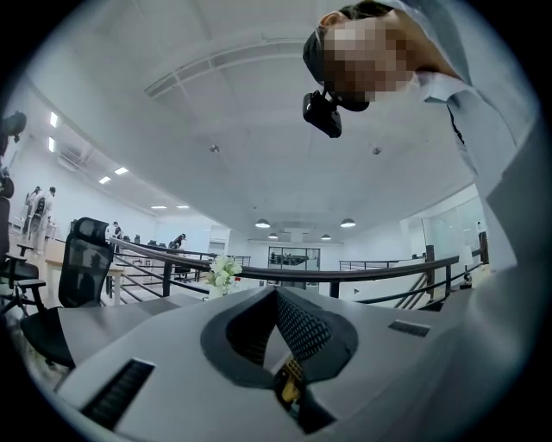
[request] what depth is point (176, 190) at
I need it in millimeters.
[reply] about 2465 mm
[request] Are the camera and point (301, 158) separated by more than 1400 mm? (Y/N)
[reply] Y
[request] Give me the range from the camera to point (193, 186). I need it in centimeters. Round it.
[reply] about 292 cm
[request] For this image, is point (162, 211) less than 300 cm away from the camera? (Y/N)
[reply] N
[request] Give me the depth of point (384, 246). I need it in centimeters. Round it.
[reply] about 412 cm
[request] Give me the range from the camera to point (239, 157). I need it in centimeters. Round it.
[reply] about 321 cm
